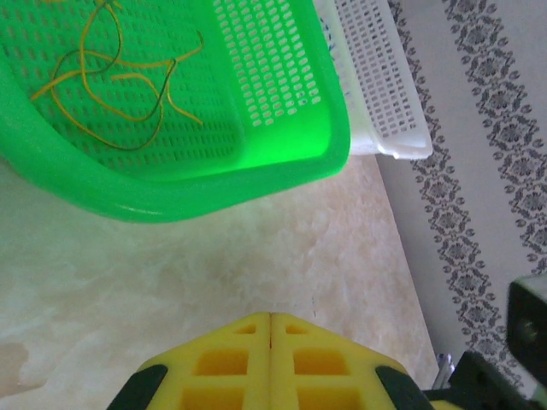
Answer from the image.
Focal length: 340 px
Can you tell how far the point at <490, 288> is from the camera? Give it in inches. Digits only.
23.3
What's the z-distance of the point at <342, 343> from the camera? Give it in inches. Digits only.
2.9
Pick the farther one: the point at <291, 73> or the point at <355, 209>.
point at <355, 209>
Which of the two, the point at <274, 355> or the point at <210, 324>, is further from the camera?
point at <210, 324>
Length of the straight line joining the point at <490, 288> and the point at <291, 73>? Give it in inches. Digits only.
21.3
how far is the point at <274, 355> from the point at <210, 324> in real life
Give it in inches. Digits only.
7.6
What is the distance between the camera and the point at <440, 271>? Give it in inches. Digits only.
25.2
